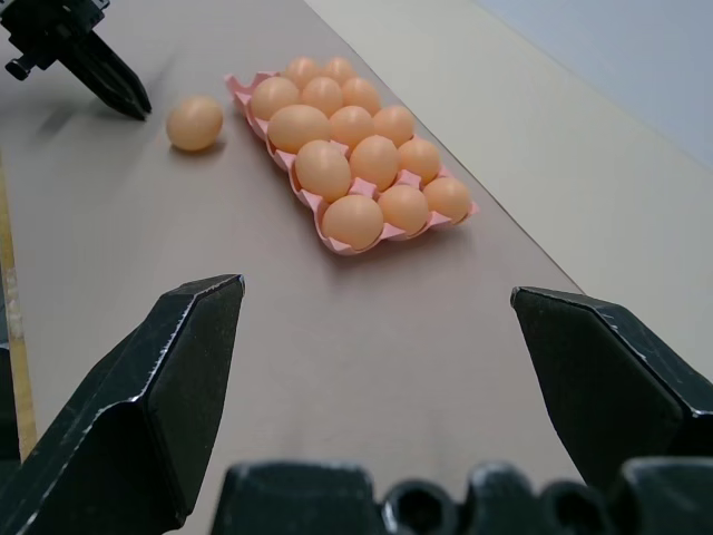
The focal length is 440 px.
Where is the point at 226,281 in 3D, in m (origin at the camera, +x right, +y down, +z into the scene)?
(-0.026, 0.004, 0.091)

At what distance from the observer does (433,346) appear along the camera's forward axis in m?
0.277

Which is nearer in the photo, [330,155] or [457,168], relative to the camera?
[330,155]

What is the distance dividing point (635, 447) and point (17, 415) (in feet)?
0.824

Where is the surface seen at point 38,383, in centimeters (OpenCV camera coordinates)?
(-15.8, 6.1, 22.2)

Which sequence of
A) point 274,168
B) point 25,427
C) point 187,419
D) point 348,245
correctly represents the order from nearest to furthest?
point 187,419 < point 25,427 < point 348,245 < point 274,168

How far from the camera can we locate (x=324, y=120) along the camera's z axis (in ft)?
1.163

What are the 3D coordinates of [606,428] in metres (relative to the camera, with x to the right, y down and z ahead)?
(0.041, 0.026, 0.070)

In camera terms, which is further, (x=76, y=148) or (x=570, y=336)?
(x=76, y=148)

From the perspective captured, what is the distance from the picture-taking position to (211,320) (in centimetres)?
7.9

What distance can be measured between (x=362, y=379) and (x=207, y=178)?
0.202 m

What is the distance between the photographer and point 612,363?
0.068m

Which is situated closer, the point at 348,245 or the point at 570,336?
the point at 570,336

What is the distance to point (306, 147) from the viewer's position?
32.2 cm

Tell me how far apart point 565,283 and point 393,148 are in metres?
0.169

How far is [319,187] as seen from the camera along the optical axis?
31.2cm

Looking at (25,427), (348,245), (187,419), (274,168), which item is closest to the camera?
(187,419)

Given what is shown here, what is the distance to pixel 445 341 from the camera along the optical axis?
28.1 cm

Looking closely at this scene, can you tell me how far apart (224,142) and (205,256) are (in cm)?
13.6

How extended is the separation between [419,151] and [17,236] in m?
0.286

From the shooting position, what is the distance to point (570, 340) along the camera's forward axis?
80mm

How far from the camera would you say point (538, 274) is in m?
0.341
